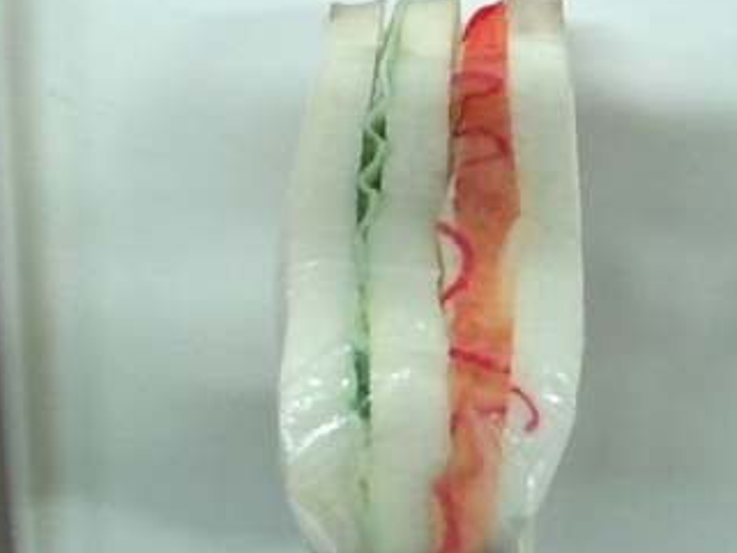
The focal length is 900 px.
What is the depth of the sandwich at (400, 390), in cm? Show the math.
Real size ≈ 4.6 cm
Opposite edges: (277, 390), (576, 390)
Size in pixels = 576 − 277 = 299 px
Depth = focal length × real size ÷ size in pixels = 900 × 4.6 ÷ 299 = 13.8 cm
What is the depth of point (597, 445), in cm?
25.8
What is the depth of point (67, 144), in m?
0.23
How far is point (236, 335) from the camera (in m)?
0.24
